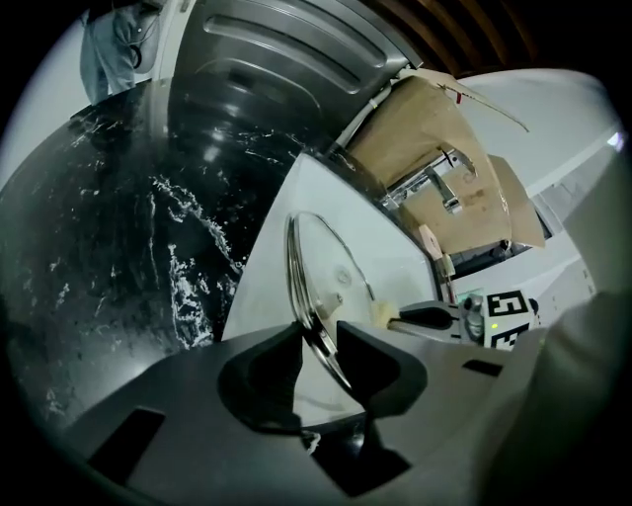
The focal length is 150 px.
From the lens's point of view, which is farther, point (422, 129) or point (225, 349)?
point (422, 129)

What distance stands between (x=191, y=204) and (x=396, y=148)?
0.386 m

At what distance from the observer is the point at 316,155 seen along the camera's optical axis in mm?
206

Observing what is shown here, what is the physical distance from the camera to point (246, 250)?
0.085m

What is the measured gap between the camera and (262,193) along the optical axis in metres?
0.109

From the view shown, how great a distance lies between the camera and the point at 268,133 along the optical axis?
0.490 ft

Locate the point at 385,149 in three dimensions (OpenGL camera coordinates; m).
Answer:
(0.165, 0.241, -0.297)

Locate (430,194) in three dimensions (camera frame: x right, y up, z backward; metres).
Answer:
(0.294, 0.147, -0.317)

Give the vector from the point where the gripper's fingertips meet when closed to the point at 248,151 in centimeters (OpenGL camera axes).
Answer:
(-7.2, 14.8, -0.9)

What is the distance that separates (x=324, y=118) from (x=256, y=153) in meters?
0.353

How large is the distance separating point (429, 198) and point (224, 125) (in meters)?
0.448

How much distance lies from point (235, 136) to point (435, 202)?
0.454 metres

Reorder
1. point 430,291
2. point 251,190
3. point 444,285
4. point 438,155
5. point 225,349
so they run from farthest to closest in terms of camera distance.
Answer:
point 444,285 > point 430,291 > point 438,155 > point 251,190 > point 225,349

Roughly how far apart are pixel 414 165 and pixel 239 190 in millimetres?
343

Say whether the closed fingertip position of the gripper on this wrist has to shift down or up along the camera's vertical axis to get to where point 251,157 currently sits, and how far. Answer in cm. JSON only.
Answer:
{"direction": "up", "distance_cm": 14.0}

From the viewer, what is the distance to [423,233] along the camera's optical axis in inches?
14.53

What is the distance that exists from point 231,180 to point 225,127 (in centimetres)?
8.3

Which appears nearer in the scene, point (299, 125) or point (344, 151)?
point (299, 125)

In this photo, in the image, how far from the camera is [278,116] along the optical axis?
0.188m

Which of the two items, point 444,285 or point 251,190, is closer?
point 251,190

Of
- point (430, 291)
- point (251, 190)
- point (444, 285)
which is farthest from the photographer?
point (444, 285)

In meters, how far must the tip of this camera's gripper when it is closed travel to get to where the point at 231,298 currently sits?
0.071

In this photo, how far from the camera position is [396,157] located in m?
0.286

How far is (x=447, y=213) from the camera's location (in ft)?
1.116

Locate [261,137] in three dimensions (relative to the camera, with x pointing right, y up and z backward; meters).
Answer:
(-0.062, 0.127, -0.139)

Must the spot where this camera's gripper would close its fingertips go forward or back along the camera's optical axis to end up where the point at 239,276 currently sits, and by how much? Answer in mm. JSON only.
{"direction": "back", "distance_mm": 33}

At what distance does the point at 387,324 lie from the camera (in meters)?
0.183
